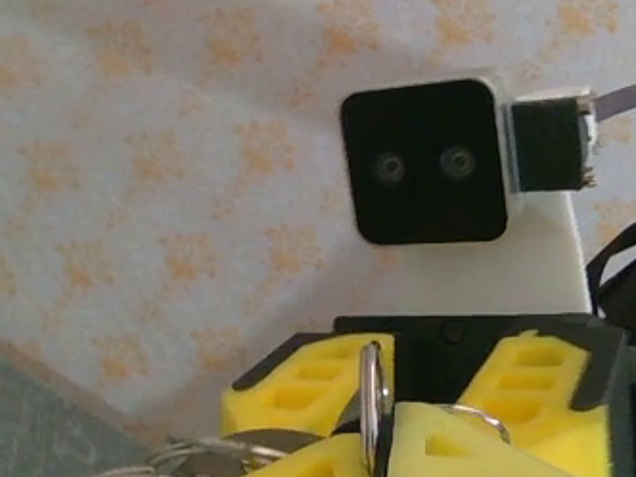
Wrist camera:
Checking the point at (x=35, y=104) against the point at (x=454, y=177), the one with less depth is the point at (x=454, y=177).
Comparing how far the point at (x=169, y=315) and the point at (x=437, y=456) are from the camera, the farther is the point at (x=169, y=315).
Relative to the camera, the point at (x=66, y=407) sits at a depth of 0.686 meters.
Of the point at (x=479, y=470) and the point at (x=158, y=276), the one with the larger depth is the point at (x=158, y=276).
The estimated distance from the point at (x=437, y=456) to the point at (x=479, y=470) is 0.005 meters.
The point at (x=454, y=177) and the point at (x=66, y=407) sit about 0.582 meters from each other.
